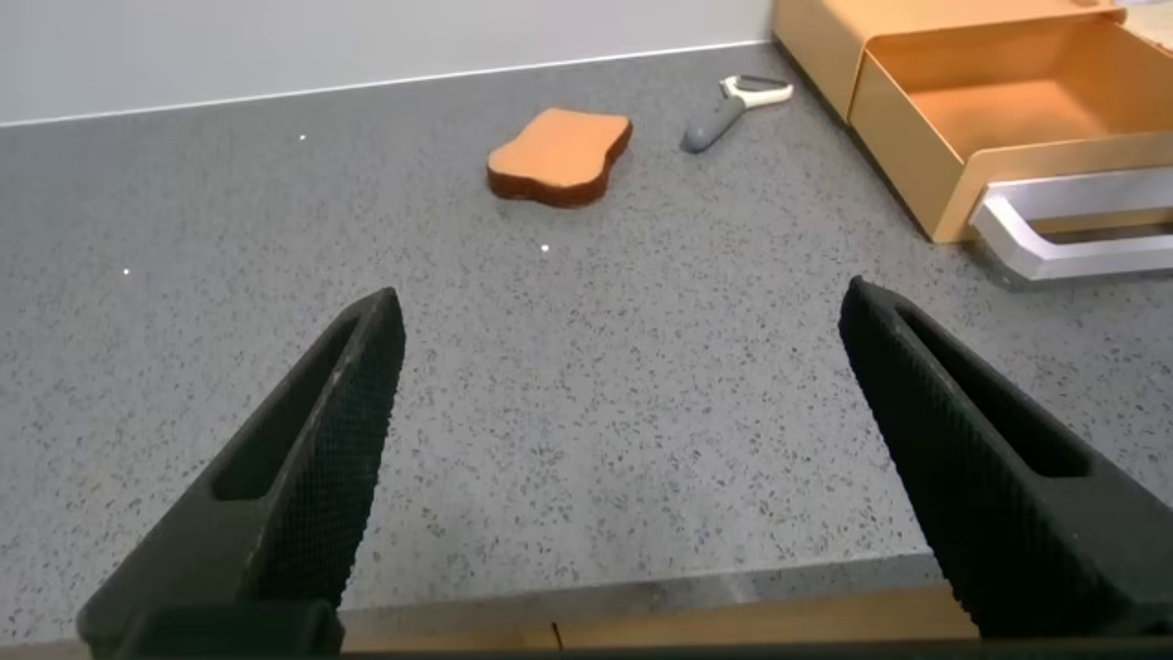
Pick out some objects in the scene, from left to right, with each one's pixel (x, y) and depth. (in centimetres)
1. toy bread slice: [563, 158], 46.2 cm
2. gray handled peeler: [741, 92], 53.4 cm
3. wooden drawer box: [955, 99], 48.8 cm

